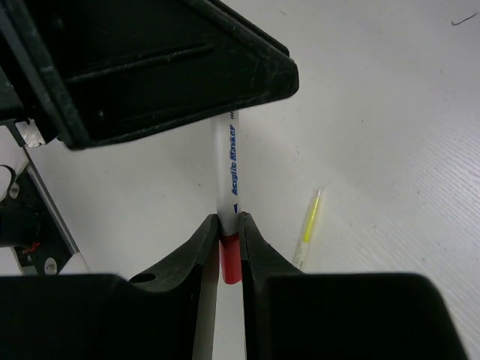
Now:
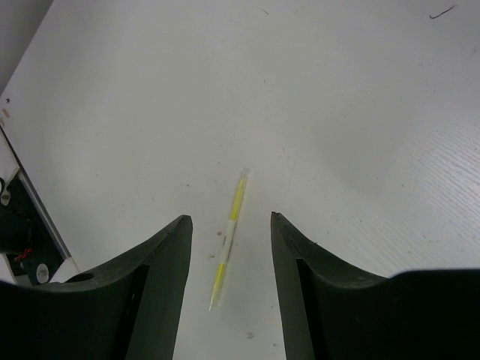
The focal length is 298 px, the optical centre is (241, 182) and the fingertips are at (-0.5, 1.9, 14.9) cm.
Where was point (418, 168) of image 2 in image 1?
[435, 176]
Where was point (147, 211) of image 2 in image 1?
[158, 208]
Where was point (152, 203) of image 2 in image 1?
[163, 201]
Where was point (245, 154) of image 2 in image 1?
[258, 155]
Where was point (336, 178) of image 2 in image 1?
[349, 183]
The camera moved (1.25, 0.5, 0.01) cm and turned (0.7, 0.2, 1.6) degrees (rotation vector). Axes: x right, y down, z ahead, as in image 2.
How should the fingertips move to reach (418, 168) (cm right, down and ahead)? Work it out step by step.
In image 1: (435, 176)
Lens distortion: small
With the camera's turn undone = (435, 176) rotated by (-0.7, -0.2, -1.6) degrees = (433, 174)
Shift in x = 433 - 418 = 15 px
Pixels from centre = 433 - 241 = 192 px
Depth = (focal length * move right - pixels from centre * move ahead) / shift = (298 * 1.25 - 192 * 0.01) / 15 = (372.5 - 1.92) / 15 = 370.58 / 15 = 24.7 cm
Right of the camera ~ 14.9 cm
Down from the camera ~ -1.2 cm
From the fingertips = (right, down, depth) - fingertips = (14.9, -1.2, 24.7) - (-0.5, 1.9, 14.9) = (15.4, -3.1, 9.8) cm
Between the fingers? no
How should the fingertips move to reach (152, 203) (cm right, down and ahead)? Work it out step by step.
In image 1: (163, 201)
Lens distortion: small
With the camera's turn undone = (163, 201) rotated by (-0.7, -0.2, -1.6) degrees = (162, 207)
Shift in x = 162 - 152 = 10 px
Pixels from centre = 162 - 241 = -79 px
Depth = (focal length * move right - pixels from centre * move ahead) / shift = (298 * 1.25 - (-79) * 0.01) / 10 = (372.5 - (-0.79)) / 10 = 373.29 / 10 = 37.3 cm
Right of the camera = (x - centre x) * depth / focal length = (152 - 241) * 37.3 / 298 = -11.1 cm
Down from the camera = (y - centre y) * depth / focal length = (203 - 182) * 37.3 / 298 = 2.6 cm
From the fingertips = (right, down, depth) - fingertips = (-11.1, 2.6, 37.3) - (-0.5, 1.9, 14.9) = (-10.6, 0.7, 22.4) cm
Between the fingers? no
